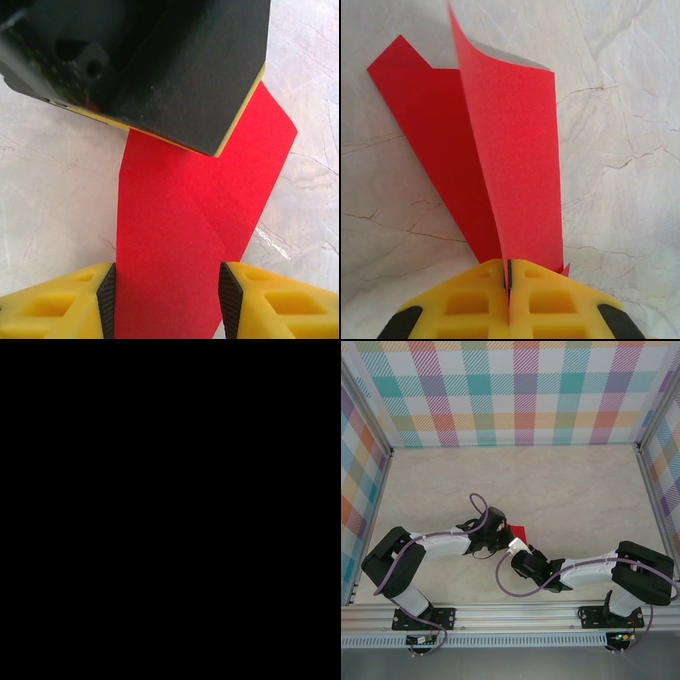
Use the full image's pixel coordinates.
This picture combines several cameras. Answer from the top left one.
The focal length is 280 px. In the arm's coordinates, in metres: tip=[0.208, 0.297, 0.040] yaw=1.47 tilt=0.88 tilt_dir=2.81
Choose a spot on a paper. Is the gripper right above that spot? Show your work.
Paper: at (176, 226)
Going straight down, the gripper lands at: (152, 277)
Gap right in the image ≈ 0.011 m
Gap up in the image ≈ 0.022 m
Image right, in the arm's axes = (cos(yaw), sin(yaw)) = (cos(1.47), sin(1.47)) = (0.101, 0.995)
Image up, in the arm's axes = (-sin(yaw), cos(yaw)) = (-0.995, 0.101)
Move = gap right × image right + gap up × image up = 0.011 × (0.101, 0.995) + 0.022 × (-0.995, 0.101) = (-0.021, 0.013) m
New position = tip + move = (0.208, 0.297) + (-0.021, 0.013) = (0.187, 0.310) m
Distance to move = √((-0.021)² + 0.013²) = 0.025 m
Lined up (within 0.02 m)? 0.025 ≥ 0.02, so no
